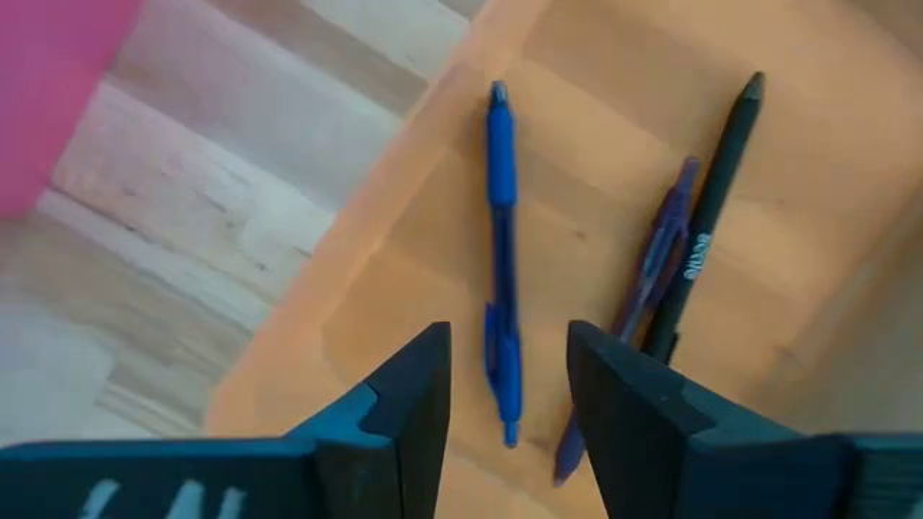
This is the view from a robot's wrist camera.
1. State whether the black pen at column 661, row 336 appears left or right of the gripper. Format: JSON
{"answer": "right"}
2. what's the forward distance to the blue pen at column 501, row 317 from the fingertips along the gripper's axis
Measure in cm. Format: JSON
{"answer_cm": 7.2}
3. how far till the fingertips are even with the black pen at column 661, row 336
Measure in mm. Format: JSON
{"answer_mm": 70}
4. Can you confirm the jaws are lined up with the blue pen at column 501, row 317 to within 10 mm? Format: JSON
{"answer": false}
